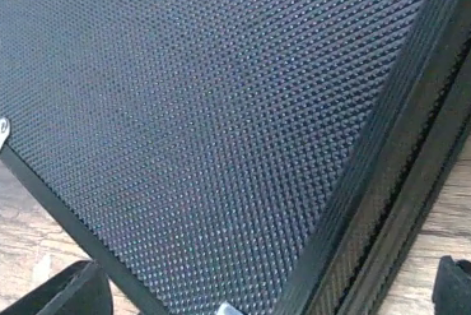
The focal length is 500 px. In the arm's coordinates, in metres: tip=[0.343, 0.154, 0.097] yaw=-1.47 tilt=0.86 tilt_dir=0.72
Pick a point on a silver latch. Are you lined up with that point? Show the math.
Silver latch: pixel (1, 130)
Where the gripper would land if it went straight down: (328, 280)
Error right in the image: about -0.141 m
Error up in the image: about 0.047 m
Image right, in the arm's axes = (cos(yaw), sin(yaw)) = (cos(-1.47), sin(-1.47)) = (0.101, -0.995)
Image up, in the arm's axes = (-sin(yaw), cos(yaw)) = (0.995, 0.101)
Move = error right * image right + error up * image up = -0.141 * (0.101, -0.995) + 0.047 * (0.995, 0.101) = (0.033, 0.145) m
Target = tip + move = (0.343, 0.154) + (0.033, 0.145) = (0.376, 0.299) m
Length of the move = sqrt(0.033^2 + 0.145^2) = 0.149 m
Lined up (within 0.02 m)? 0.149 >= 0.02, so no
